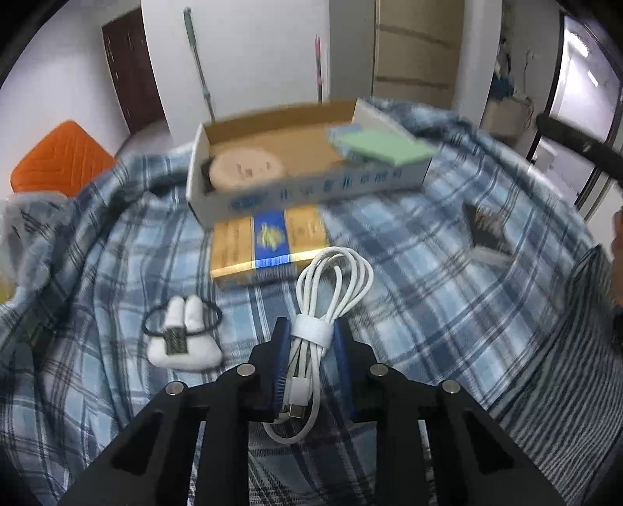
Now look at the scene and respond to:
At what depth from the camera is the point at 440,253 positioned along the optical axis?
18.4 centimetres

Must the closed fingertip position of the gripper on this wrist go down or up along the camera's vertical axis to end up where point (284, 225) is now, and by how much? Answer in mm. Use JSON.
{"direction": "up", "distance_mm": 63}

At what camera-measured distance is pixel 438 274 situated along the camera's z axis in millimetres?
172

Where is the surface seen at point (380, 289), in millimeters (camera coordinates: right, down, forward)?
(49, 19, 165)

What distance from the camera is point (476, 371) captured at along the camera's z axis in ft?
0.403

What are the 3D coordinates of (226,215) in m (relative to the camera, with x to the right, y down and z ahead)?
(-0.074, -0.042, 0.198)

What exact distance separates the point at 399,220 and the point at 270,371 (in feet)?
0.591

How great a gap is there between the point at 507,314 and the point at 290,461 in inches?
7.57

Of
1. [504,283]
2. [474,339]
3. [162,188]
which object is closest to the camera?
[474,339]

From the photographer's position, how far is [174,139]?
1.060 metres

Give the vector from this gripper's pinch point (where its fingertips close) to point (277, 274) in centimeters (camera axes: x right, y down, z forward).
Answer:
(-2.3, -2.6, 3.5)

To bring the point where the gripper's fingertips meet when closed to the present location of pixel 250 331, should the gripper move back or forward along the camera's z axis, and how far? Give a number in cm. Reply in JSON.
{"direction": "forward", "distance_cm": 2.0}

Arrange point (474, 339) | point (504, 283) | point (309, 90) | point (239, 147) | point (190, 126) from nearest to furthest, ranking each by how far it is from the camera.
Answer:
point (474, 339) < point (504, 283) < point (239, 147) < point (190, 126) < point (309, 90)

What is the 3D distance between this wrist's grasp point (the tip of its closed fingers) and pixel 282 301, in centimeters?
3.9

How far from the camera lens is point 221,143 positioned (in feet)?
0.985

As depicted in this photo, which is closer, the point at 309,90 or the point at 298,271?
the point at 298,271

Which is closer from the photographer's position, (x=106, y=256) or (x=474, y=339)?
(x=474, y=339)

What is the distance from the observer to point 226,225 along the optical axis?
0.180 m

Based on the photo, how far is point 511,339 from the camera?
5.21 inches

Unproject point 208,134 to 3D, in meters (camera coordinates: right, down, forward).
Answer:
(-0.146, -0.182, 0.284)

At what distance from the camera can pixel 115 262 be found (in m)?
0.174

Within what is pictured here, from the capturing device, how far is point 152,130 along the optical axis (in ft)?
8.178

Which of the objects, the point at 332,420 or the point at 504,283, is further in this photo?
the point at 504,283

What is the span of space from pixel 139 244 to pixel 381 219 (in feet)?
0.783

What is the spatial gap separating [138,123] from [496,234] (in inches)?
166.93

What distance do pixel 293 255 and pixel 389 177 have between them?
131mm

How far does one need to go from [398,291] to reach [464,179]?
21.3cm
